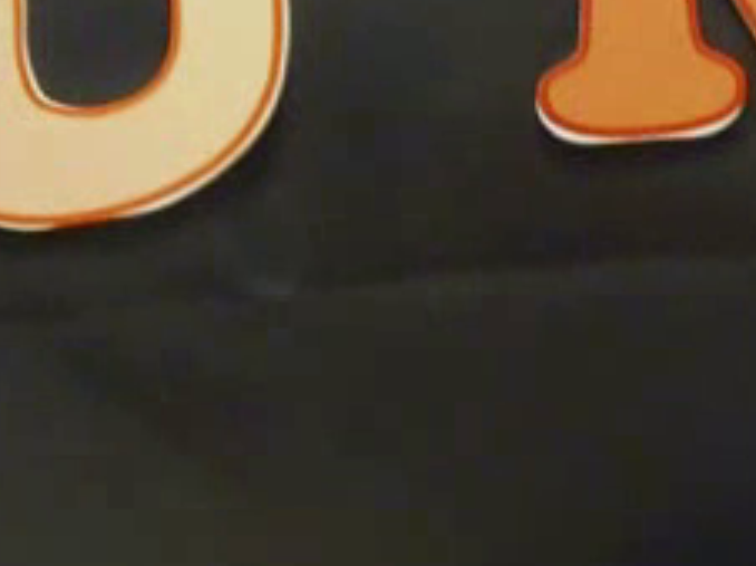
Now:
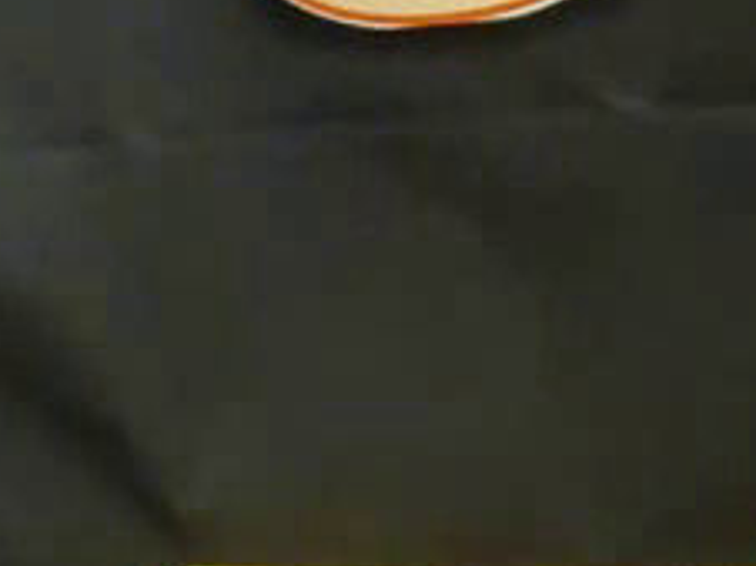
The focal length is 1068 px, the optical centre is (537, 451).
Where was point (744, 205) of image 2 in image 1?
[390, 379]
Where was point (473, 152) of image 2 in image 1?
[124, 345]
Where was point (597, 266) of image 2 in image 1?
[255, 449]
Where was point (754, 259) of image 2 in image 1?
[407, 431]
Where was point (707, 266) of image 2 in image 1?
[361, 442]
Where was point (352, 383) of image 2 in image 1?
out of view
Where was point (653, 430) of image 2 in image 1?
out of view
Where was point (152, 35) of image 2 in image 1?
out of view
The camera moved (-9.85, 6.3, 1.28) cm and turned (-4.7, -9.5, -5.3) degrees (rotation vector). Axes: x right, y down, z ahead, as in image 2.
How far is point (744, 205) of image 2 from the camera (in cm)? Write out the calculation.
In image 1: (390, 379)
Lens distortion: too large to triangulate
Depth ≈ 61.4 cm
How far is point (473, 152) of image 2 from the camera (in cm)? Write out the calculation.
In image 1: (124, 345)
Lens distortion: too large to triangulate
Depth ≈ 62.8 cm
